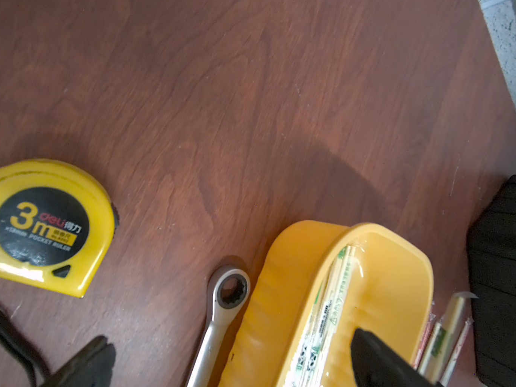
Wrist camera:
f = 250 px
The yellow tape measure at <33, 225>: offset from the fingertips, in the hand frame? In inches, please. Return JSON. Positive means right and down and forward.
Answer:
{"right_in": -3.5, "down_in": -1.0, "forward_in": 1.2}
